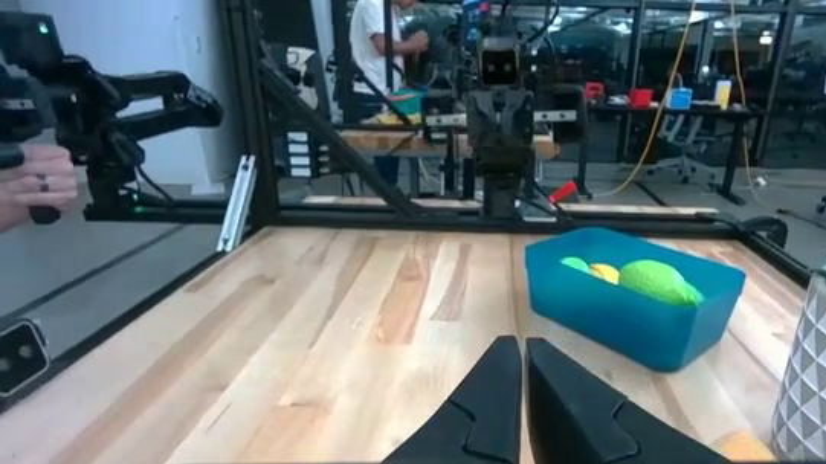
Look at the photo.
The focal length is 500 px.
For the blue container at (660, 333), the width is 19cm.
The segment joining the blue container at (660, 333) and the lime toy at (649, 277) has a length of 6cm.
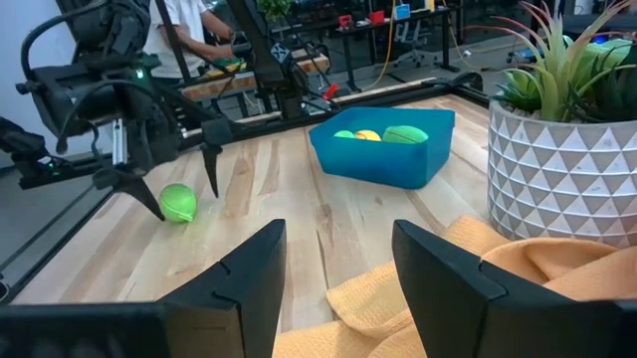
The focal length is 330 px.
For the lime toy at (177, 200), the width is 5cm.
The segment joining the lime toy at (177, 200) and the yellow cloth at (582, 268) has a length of 45cm.
